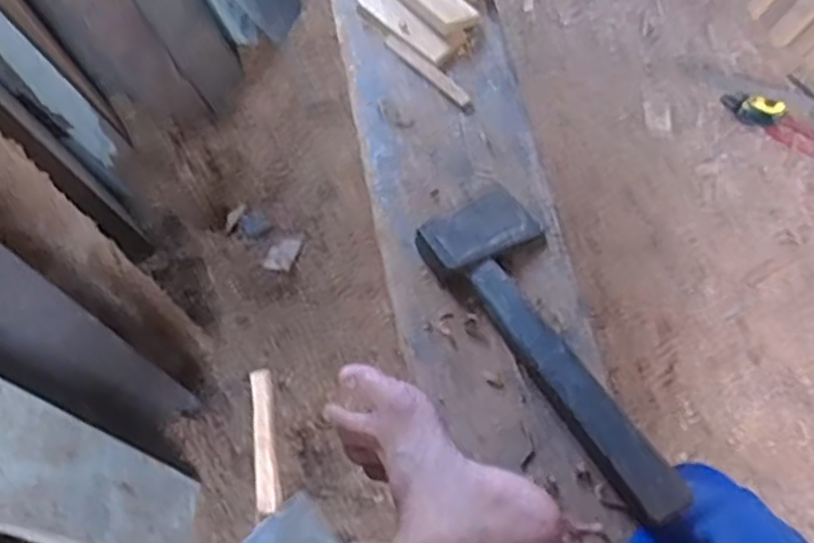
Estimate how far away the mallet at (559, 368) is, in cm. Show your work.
Endpoints: (446, 214), (689, 507)
Real size ~ 34.2 cm
Size in pixels = sqrt((689 - 446)**2 + (507 - 214)**2) = 381 px
Focal length ~ 760 px
Depth = focal length * real size / size in pixels = 760 * 34.2 / 381 = 68.2 cm
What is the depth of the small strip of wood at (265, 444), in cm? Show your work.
Endpoints: (261, 368), (269, 514)
Real size ~ 5.6 cm
Size in pixels = sqrt((269 - 261)**2 + (514 - 368)**2) = 146 px
Depth = focal length * real size / size in pixels = 760 * 5.6 / 146 = 29.2 cm
